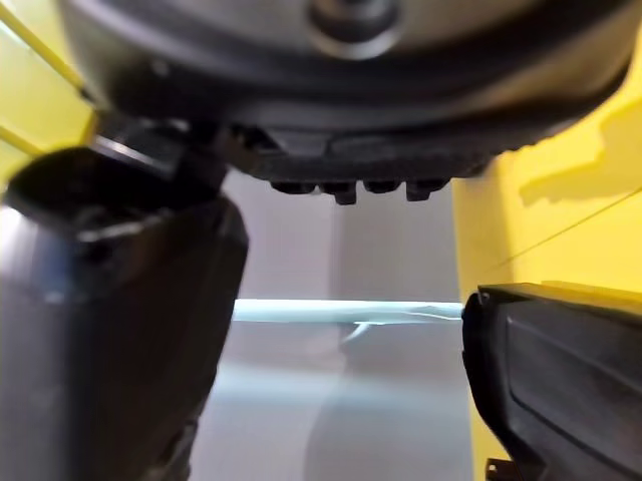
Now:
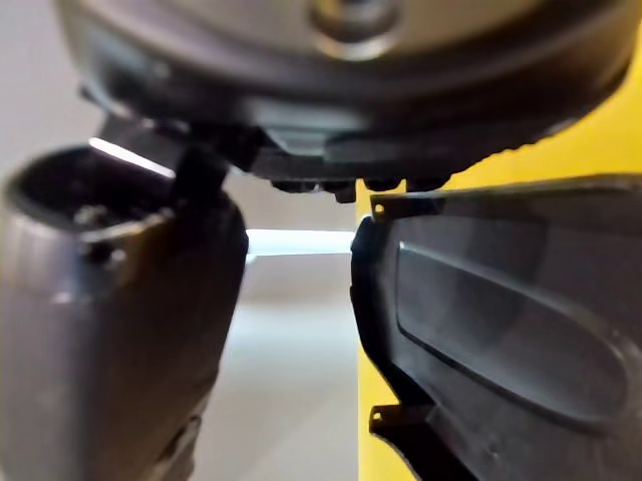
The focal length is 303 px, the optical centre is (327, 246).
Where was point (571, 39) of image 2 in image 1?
on the gripper
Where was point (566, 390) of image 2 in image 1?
out of view
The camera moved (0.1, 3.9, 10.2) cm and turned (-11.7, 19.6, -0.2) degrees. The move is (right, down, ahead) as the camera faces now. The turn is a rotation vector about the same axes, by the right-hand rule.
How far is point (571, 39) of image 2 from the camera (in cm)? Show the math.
Match in image 1: it moves with the camera, so can't triangulate
Depth by eye ≈ 4.3 cm
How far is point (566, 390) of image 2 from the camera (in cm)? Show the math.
Match in image 1: out of view, so can't triangulate
Depth by eye ≈ 10.0 cm
